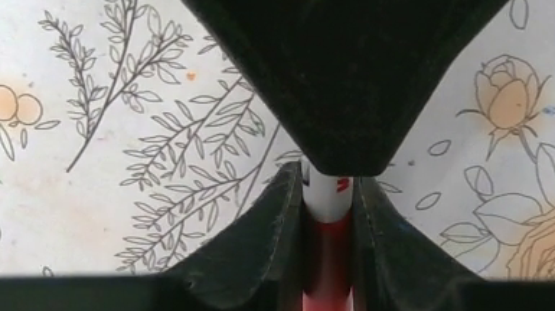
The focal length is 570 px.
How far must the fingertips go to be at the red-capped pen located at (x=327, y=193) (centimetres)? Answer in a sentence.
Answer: The Euclidean distance from the gripper fingertips to the red-capped pen located at (x=327, y=193) is 4.0 cm.
